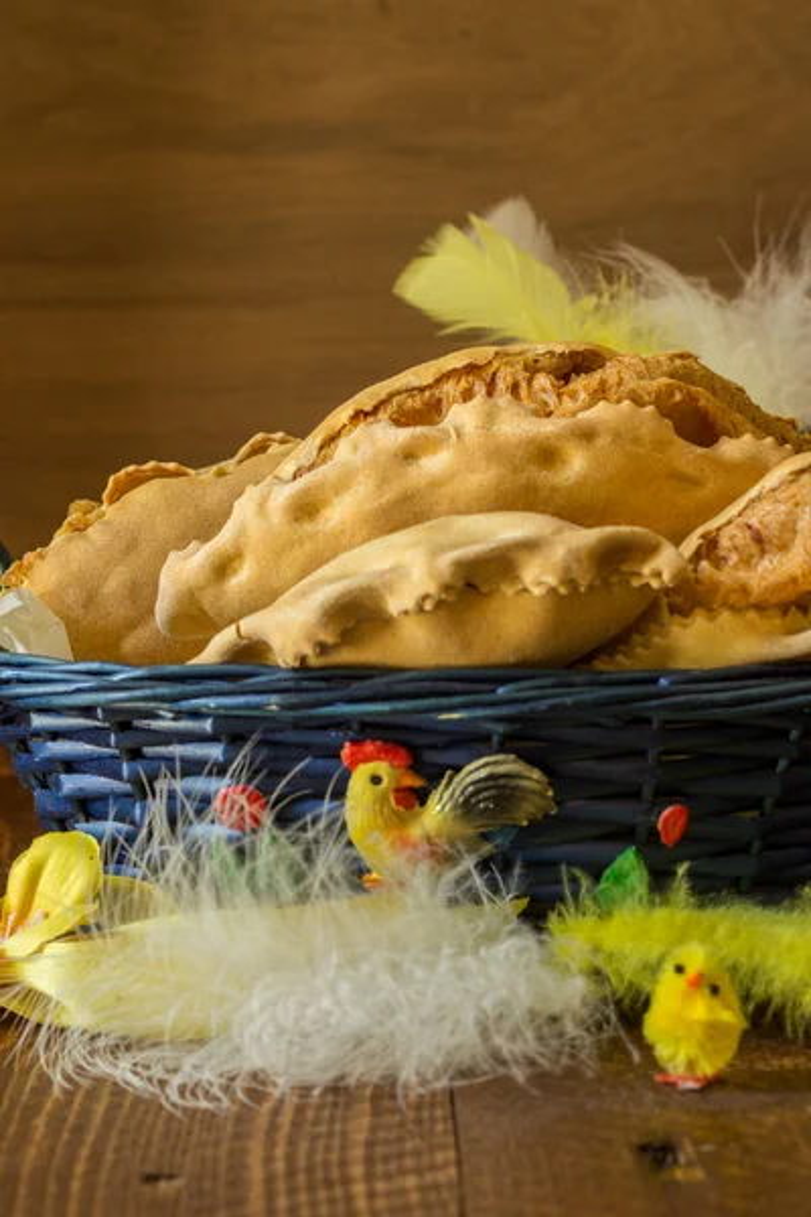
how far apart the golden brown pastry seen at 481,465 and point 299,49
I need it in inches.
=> 20.4 inches
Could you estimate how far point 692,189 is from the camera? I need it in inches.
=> 43.4 inches
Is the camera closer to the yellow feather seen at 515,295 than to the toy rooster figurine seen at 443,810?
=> no
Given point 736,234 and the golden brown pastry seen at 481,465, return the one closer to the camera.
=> the golden brown pastry seen at 481,465
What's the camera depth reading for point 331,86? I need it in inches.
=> 43.2 inches
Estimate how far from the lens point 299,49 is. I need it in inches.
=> 43.2 inches
